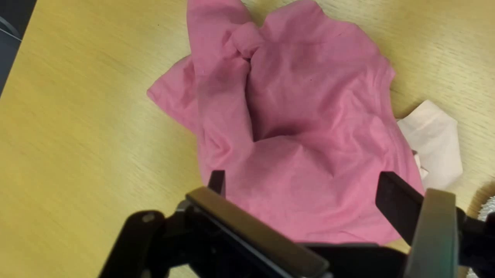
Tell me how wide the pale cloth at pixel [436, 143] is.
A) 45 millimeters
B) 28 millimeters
A)
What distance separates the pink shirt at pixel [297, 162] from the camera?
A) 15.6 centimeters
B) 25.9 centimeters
B)
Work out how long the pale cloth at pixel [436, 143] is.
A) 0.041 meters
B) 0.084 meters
B)
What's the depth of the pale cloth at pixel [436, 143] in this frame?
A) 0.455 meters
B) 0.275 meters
B)
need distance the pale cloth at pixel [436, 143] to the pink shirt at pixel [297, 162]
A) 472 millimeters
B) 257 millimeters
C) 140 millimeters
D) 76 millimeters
C)
